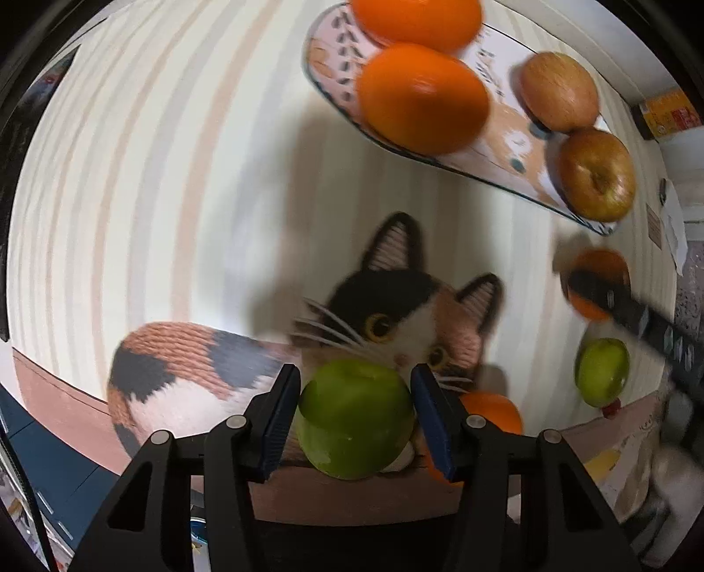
Find the depth of pixel (426,416). (in cm) Roughly is fine. Say it as you would aloud. -> nine centimetres
Tell me the distance from the viewpoint to pixel (275,420). (in cm) Roughly is fine. Say it as you would aloud. -> eight centimetres
Compute the depth of pixel (505,360) in camera coordinates. (in cm) Roughly is fine. Say it as you would aloud. -> sixteen centimetres
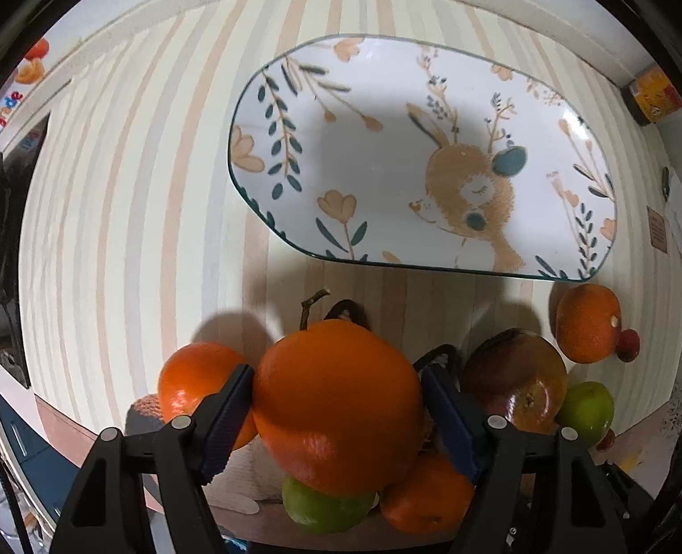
Find the depth of pixel (249,175). (in cm) Roughly is fine. Say it as you would aloud. -> fifteen centimetres
Tell me the distance from the viewpoint to pixel (357,259). (in cm) Roughly is fine. Say it as you would aloud. -> thirteen centimetres
Compute the depth of pixel (154,238) in camera coordinates. (in cm) Roughly is fine. Say it as you would aloud. -> sixteen centimetres
